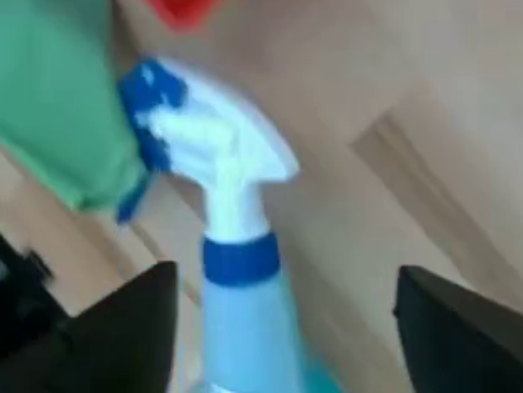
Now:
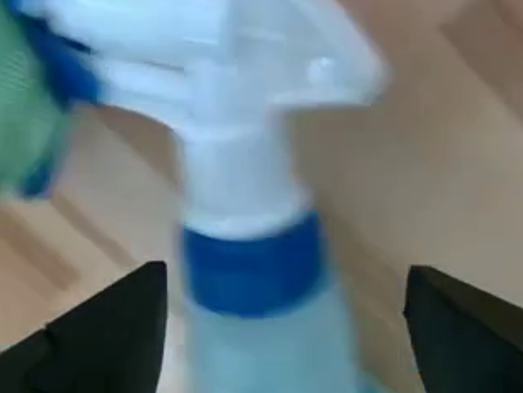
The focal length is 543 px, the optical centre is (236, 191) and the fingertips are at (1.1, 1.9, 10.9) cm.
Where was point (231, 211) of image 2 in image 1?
[228, 229]
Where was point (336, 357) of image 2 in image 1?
[282, 315]
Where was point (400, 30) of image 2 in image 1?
[326, 146]
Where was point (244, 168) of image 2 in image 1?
[236, 208]
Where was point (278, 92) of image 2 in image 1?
[251, 173]
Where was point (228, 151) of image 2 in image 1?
[229, 199]
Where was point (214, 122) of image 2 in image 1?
[223, 185]
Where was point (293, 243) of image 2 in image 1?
[261, 248]
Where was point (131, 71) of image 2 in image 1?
[185, 156]
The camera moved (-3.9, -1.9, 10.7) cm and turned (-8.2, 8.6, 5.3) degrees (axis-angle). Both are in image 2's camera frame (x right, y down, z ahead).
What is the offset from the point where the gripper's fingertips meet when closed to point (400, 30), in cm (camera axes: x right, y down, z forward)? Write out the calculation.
Same point in image 1: (326, 146)
Lens distortion: small
Corrected for the turn = (326, 146) rotated by (8.2, -8.6, -5.3) degrees = (237, 63)
Shift in x = 237 - 400 = -163 px
Pixels from centre = 237 - 236 = 1 px
Depth = (focal length × move right - pixels from centre × move ahead) / shift = (543 × (-3.9) - 1 × 10.7) / (-163) = (-2117.7 - 10.7) / (-163) = -2128.4 / (-163) = 13.1 cm
Right of the camera = (x - centre x) × depth / focal length = (400 - 236) × 13.1 / 543 = 4.0 cm
Down from the camera = (y - centre y) × depth / focal length = (30 - 191) × 13.1 / 543 = -3.9 cm
Offset = (right, down, depth) - fingertips = (4.0, -3.9, 13.1) - (1.1, 1.9, 10.9) = (2.9, -5.8, 2.2) cm
If I closed now, would that point be between the fingertips? no
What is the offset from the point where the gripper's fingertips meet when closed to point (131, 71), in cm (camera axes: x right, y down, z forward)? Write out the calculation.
Same point in image 1: (185, 156)
Lens distortion: small, but the parallax is too slight for a reliable depth
Estimated depth ≈ 10.4 cm
Right of the camera = (x - centre x) × depth / focal length = (131 - 236) × 10.4 / 543 = -2.0 cm
Down from the camera = (y - centre y) × depth / focal length = (71 - 191) × 10.4 / 543 = -2.3 cm
Offset = (right, down, depth) - fingertips = (-2.0, -2.3, 10.4) - (1.1, 1.9, 10.9) = (-3.1, -4.2, -0.5) cm
If I closed now, would that point be between the fingertips? no
